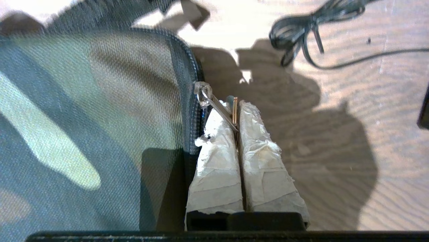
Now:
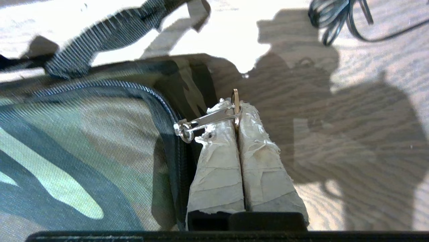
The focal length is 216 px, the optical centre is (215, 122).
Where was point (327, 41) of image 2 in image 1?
[285, 62]
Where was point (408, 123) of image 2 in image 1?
[349, 146]
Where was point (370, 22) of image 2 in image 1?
[322, 51]
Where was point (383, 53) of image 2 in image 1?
[331, 81]
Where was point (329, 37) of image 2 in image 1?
[287, 59]
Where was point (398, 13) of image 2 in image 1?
[344, 47]
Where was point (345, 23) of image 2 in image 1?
[301, 48]
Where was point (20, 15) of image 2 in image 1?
out of view
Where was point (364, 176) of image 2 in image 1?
[310, 193]
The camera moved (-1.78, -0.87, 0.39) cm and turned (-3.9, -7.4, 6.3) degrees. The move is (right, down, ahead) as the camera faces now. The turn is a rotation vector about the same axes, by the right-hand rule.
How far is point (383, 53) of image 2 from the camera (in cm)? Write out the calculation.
In image 1: (331, 81)
Lens distortion: too large to triangulate
Depth ≈ 23.2 cm
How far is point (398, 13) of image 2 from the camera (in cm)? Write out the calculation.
In image 1: (344, 47)
Lens distortion: too large to triangulate
Depth ≈ 21.8 cm
